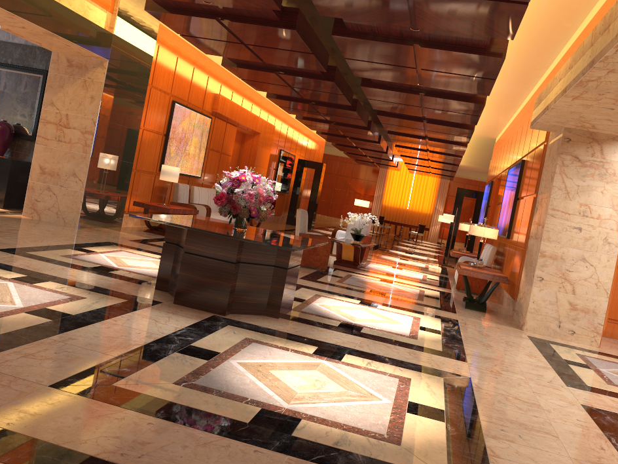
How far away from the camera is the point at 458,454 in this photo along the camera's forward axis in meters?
3.19

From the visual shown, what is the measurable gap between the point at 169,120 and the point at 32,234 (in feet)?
14.8

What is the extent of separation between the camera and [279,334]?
5051 millimetres

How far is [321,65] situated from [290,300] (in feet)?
15.0

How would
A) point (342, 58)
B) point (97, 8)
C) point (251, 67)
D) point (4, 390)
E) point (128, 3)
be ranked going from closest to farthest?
point (4, 390) → point (97, 8) → point (128, 3) → point (251, 67) → point (342, 58)

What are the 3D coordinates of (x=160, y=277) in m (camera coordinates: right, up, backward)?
(-1.49, -0.46, -5.90)

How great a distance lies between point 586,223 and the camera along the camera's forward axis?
7.46 meters

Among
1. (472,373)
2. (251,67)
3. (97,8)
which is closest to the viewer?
(472,373)

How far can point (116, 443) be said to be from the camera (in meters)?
2.60

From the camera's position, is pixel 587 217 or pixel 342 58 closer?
pixel 587 217

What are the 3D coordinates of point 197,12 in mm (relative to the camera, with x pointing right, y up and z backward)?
(-1493, 2929, -7669)

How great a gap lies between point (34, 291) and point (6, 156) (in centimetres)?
689

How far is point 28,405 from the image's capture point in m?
2.81

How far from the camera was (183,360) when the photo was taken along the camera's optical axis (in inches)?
153

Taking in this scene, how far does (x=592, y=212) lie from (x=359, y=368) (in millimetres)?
4614

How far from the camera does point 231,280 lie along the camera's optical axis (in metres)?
5.31

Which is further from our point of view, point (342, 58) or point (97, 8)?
point (342, 58)

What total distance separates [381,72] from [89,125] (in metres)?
4.72

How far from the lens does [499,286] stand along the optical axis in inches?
433

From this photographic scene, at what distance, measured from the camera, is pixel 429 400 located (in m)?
4.02

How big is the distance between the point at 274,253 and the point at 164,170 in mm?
5586

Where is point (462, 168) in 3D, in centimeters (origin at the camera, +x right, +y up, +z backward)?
(825, 340, -3093)

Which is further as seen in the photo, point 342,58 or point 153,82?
point 342,58
